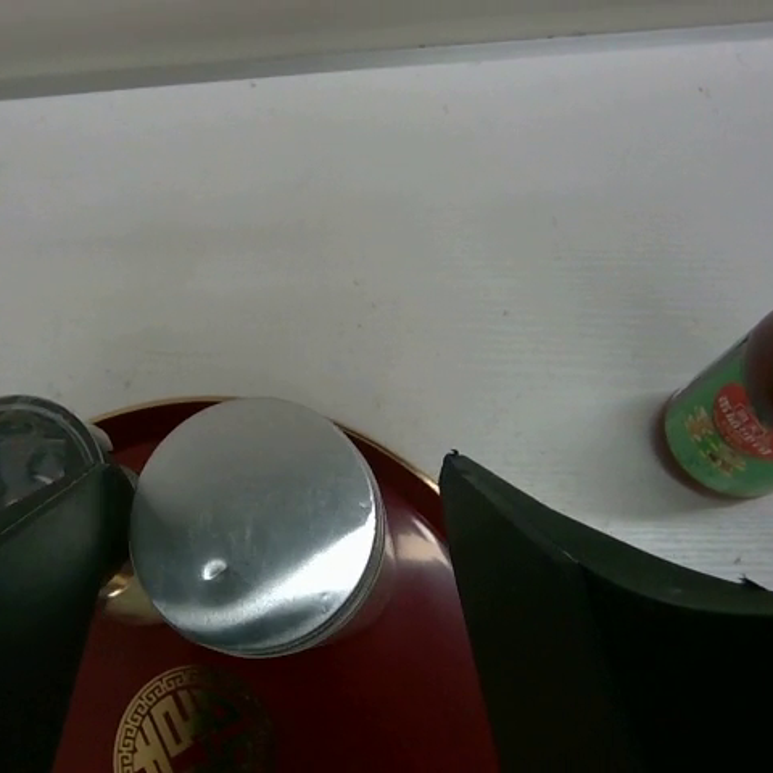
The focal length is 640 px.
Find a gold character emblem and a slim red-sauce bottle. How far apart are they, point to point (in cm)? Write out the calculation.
Gold character emblem: pixel (192, 720), depth ≈ 26.7 cm
Slim red-sauce bottle: pixel (733, 430), depth ≈ 21.5 cm
Offset across the image ≈ 23.1 cm
Depth offset = 26.7 - 21.5 = 5.2 cm
Straight-line distance = √(offset across the image² + depth offset²) = √(23.1² + 5.2²) = 23.7 cm
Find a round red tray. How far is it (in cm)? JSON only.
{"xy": [385, 699], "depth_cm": 25.8}
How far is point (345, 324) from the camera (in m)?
0.320
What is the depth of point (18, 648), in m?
0.099
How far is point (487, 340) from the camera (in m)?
0.306
